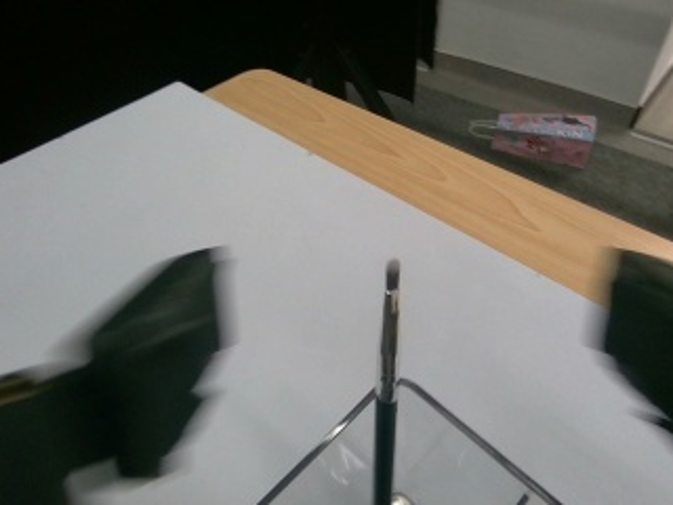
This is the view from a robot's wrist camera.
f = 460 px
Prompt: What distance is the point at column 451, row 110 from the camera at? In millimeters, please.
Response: 1610mm or so.

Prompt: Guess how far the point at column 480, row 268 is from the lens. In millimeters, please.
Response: It's roughly 277mm from the lens.

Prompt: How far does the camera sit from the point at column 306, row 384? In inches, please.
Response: It's about 9.4in away.

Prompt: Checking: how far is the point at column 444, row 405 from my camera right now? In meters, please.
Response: Depth: 0.223m.

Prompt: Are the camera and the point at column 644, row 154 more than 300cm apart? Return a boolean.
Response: False

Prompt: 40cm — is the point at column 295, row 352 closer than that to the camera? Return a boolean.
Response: True

